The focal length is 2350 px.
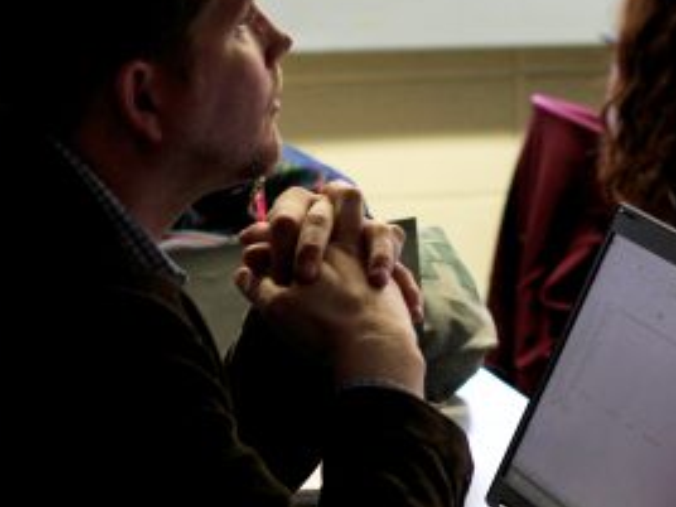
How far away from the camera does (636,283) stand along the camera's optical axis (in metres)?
1.98

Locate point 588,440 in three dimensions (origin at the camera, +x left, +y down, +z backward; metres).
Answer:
(-0.21, 0.16, -1.98)

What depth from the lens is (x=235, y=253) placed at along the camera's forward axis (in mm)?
2422

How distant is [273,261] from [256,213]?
0.78 m

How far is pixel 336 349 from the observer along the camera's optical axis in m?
1.73

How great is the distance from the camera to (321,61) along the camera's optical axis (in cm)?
474

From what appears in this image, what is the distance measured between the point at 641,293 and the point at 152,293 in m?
0.51

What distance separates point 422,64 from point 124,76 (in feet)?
10.1

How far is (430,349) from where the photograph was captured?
249 centimetres

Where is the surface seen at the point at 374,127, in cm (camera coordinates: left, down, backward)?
(-7, -26, -482)

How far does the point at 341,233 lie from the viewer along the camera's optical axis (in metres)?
1.81

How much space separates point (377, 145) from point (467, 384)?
223 centimetres

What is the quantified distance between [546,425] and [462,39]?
266 cm

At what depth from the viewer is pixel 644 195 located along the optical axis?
3236 mm

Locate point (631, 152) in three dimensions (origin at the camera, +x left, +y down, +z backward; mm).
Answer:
(-411, -141, -3283)

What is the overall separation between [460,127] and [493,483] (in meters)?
2.76

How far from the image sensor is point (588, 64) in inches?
192

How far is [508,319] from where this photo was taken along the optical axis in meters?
3.56
